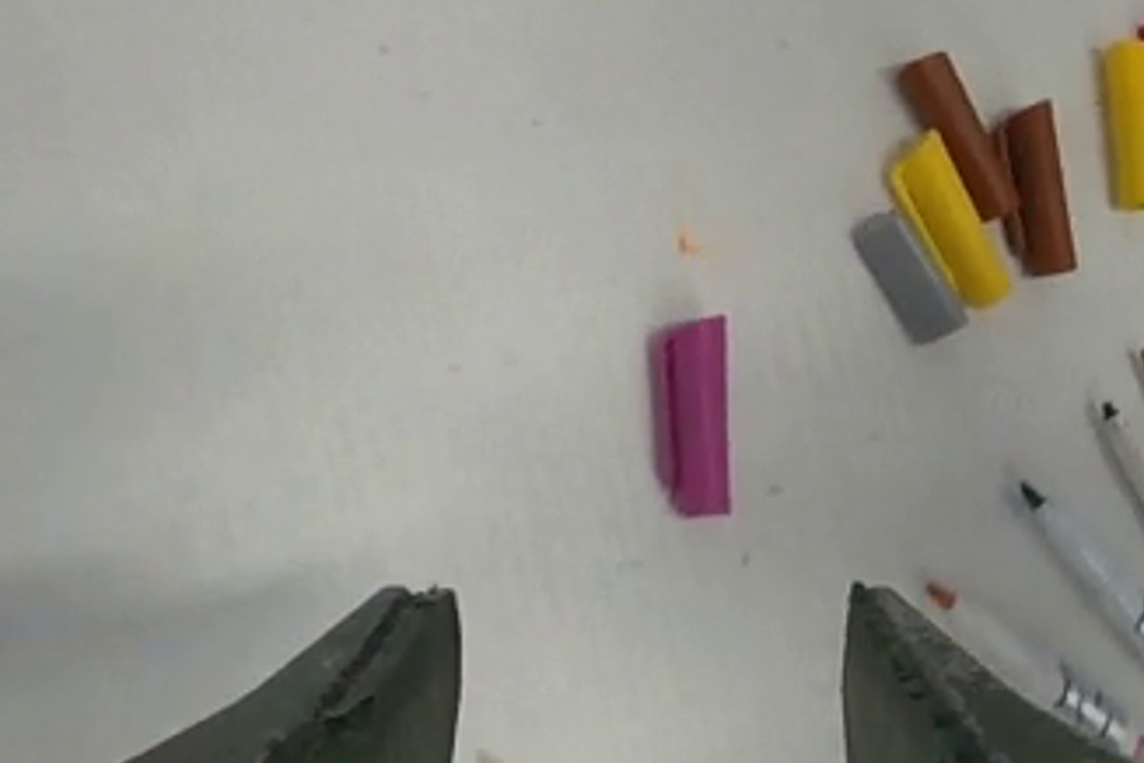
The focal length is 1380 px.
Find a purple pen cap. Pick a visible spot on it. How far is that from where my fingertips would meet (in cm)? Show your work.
Where the fingertips would meet: pixel (646, 621), depth: about 14.9 cm
Purple pen cap: pixel (690, 414), depth: about 28.2 cm
Ahead = object depth - fingertip depth = 28.2 - 14.9 = 13.3 cm
Right of the fingertips: about 0.9 cm
Down from the fingertips: about -2.6 cm
Total distance = sqrt(ahead^2 + right^2 + down^2) = sqrt(13.3^2 + 0.9^2 + (-2.6)^2) = 13.6 cm
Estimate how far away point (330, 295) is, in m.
0.261
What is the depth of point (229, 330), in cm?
25.2
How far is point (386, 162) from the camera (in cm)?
26.8
